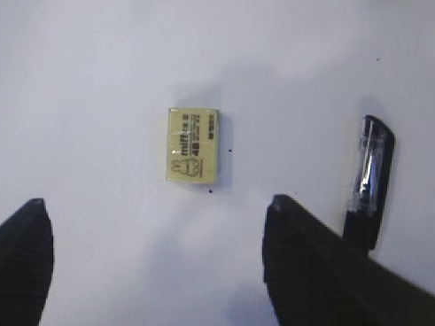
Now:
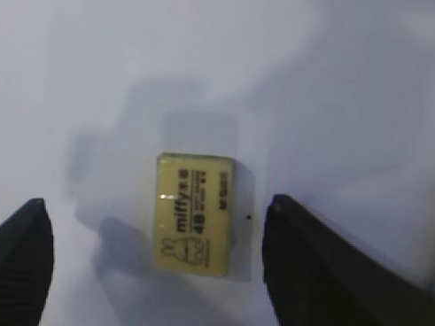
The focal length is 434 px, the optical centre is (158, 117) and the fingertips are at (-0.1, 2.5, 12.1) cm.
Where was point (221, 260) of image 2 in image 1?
[210, 173]
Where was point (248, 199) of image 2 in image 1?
[229, 138]
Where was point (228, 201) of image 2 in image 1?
[214, 134]
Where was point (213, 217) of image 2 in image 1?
[204, 144]
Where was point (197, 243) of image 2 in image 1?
[194, 162]
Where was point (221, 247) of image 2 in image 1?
[210, 164]
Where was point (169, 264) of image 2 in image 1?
[176, 176]
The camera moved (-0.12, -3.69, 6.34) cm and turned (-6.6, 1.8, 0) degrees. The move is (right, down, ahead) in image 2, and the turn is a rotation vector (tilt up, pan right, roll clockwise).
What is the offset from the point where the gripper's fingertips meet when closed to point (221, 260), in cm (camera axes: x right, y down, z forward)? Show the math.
In image 1: (210, 173)
Lens distortion: small
Without the rotation = (210, 173) rotated by (6.6, -1.8, 0) degrees = (196, 123)
Shift in y = 123 - 260 = -137 px
Pixels from centre = 123 - 117 = 6 px
Depth = (focal length * move down - pixels from centre * move ahead) / shift = (434 * (-3.69) - 6 * 6.34) / (-137) = (-1601.46 - 38.04) / (-137) = -1639.5 / (-137) = 12.0 cm
Right of the camera = (x - centre x) * depth / focal length = (221 - 158) * 12.0 / 434 = 1.7 cm
Down from the camera = (y - centre y) * depth / focal length = (260 - 117) * 12.0 / 434 = 4.0 cm
Offset = (right, down, depth) - fingertips = (1.7, 4.0, 12.0) - (-0.1, 2.5, 12.1) = (1.8, 1.5, -0.1) cm
Would the fingertips close on that exact spot? maybe
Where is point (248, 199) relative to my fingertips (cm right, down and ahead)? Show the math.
In image 1: (229, 138)
Lens distortion: small
Without the rotation = (229, 138) rotated by (6.6, -1.8, 0) degrees = (215, 88)
Shift in y = 88 - 199 = -111 px
Pixels from centre = 88 - 117 = -29 px
Depth = (focal length * move down - pixels from centre * move ahead) / shift = (434 * (-3.69) - (-29) * 6.34) / (-111) = (-1601.46 - (-183.86)) / (-111) = -1417.6 / (-111) = 12.8 cm
Right of the camera = (x - centre x) * depth / focal length = (248 - 158) * 12.8 / 434 = 2.7 cm
Down from the camera = (y - centre y) * depth / focal length = (199 - 117) * 12.8 / 434 = 2.4 cm
Offset = (right, down, depth) - fingertips = (2.7, 2.4, 12.8) - (-0.1, 2.5, 12.1) = (2.8, -0.1, 0.7) cm
Would the fingertips close on that exact spot? maybe
